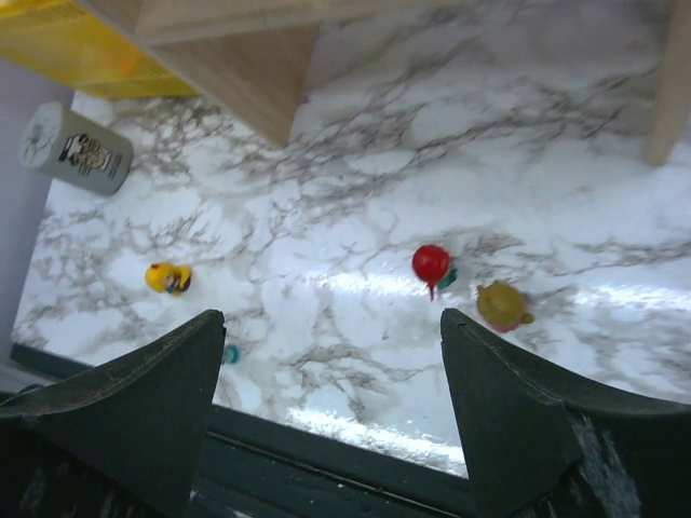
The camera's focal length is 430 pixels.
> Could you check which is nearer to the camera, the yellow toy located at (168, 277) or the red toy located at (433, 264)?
The red toy.
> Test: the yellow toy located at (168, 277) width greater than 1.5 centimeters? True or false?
True.
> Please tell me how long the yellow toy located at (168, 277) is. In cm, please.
5.2 centimeters.
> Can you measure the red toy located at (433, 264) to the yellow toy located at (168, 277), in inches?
13.2 inches.
